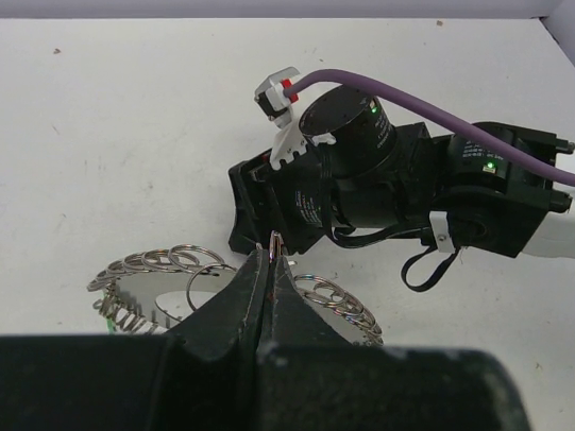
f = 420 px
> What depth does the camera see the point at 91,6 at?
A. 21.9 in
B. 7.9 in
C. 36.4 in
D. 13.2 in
A
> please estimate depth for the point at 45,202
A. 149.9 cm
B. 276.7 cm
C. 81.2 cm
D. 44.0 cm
D
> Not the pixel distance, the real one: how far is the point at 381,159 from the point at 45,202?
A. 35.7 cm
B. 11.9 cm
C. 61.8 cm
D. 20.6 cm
A
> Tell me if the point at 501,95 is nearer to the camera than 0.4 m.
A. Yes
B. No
B
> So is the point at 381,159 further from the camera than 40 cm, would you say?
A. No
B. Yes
A
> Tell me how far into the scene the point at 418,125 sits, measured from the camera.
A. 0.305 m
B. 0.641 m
A
